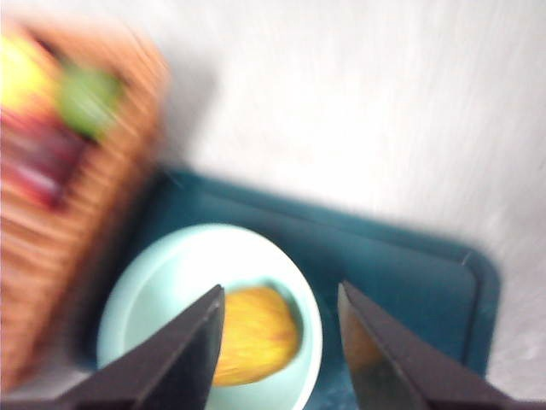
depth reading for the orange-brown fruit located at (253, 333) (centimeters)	22
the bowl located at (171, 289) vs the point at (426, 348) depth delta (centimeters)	17
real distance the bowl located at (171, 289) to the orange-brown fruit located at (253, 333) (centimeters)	7
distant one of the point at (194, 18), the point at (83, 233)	point at (194, 18)
